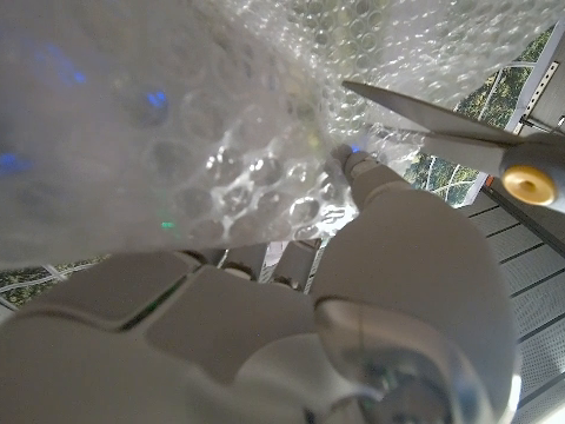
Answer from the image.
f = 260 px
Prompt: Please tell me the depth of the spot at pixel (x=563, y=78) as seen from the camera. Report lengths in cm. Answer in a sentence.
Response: The depth of the spot at pixel (x=563, y=78) is 130.4 cm.

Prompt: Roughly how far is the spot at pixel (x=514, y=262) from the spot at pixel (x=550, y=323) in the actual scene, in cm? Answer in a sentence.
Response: The spot at pixel (x=514, y=262) and the spot at pixel (x=550, y=323) are 37.3 cm apart.

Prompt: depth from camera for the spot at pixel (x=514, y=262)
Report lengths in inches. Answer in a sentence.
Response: The spot at pixel (x=514, y=262) is at a depth of 59.0 in.

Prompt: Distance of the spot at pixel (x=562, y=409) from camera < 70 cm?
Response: No.

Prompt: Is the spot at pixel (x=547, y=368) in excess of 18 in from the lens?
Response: Yes.

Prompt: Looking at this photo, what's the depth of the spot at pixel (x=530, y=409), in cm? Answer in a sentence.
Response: The range from the camera to the spot at pixel (x=530, y=409) is 103.5 cm.

